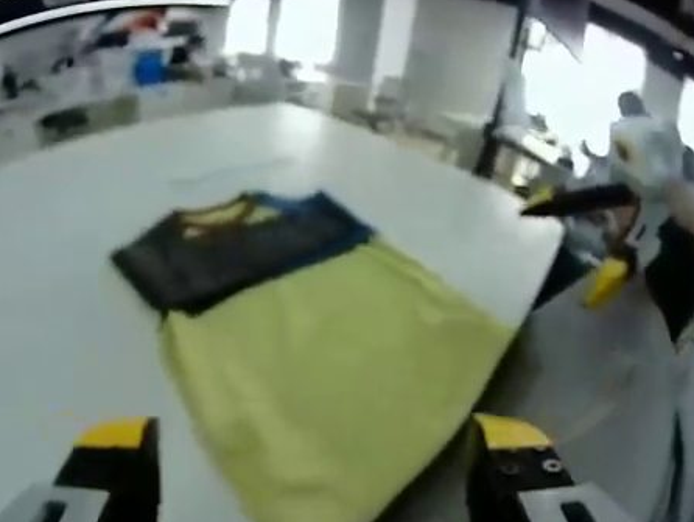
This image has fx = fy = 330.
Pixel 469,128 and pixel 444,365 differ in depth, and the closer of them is pixel 444,365.
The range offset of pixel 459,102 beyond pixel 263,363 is 3.80 m.
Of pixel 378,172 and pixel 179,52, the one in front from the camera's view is pixel 378,172.
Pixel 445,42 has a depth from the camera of 3.82 m.
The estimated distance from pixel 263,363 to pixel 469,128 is 2.44 m.
